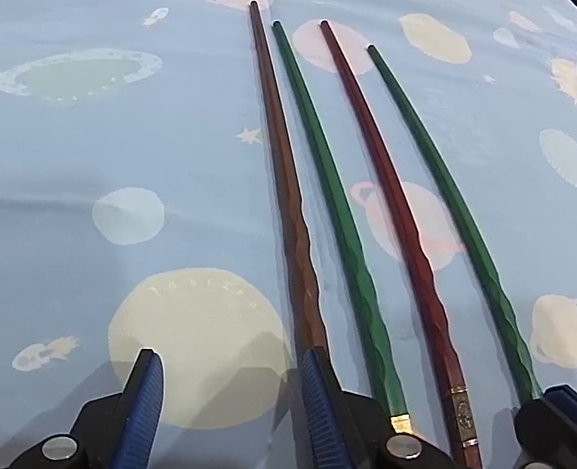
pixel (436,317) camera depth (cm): 15.6
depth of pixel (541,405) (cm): 13.3
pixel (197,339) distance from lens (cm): 13.4
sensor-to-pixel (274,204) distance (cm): 16.8
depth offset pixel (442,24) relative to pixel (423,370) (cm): 14.1
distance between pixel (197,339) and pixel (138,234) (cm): 4.1
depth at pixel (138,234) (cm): 14.8
